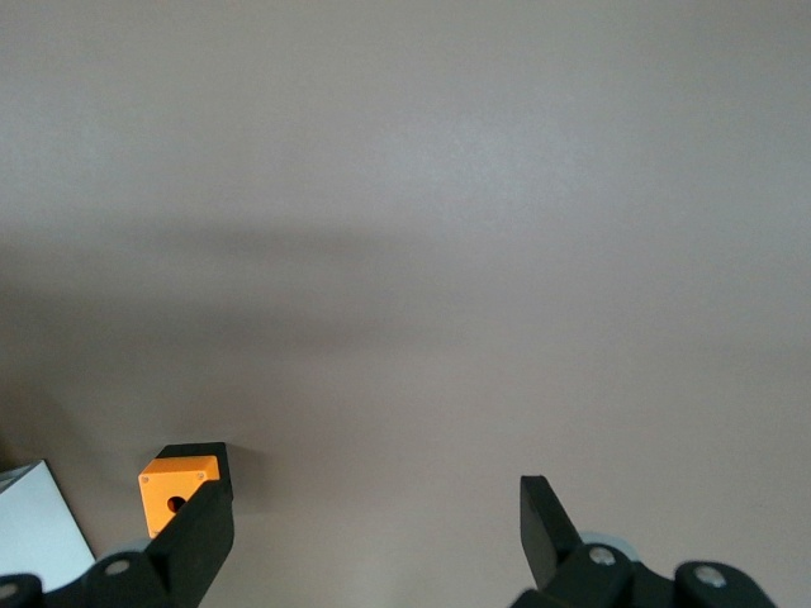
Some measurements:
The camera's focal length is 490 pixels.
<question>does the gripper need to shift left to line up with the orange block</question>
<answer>yes</answer>
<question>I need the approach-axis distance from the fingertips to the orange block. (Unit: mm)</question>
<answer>331 millimetres</answer>
